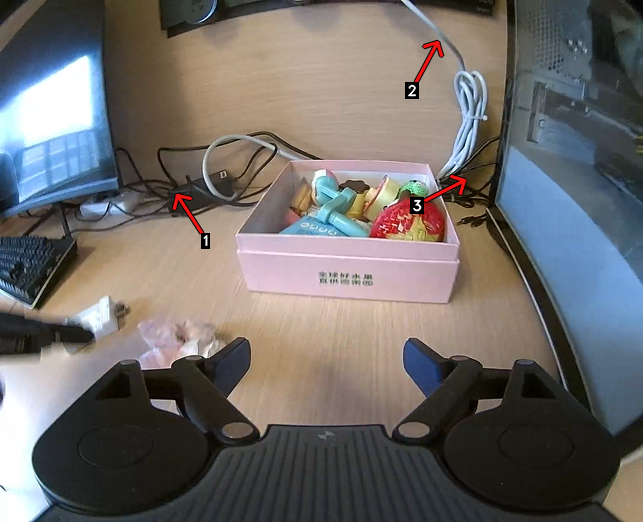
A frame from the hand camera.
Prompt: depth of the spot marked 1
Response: 0.426 meters.

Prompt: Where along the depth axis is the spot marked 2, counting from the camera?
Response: 0.295 meters.

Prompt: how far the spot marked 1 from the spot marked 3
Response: 0.447 meters.

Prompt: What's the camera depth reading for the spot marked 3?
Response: 0.404 meters.

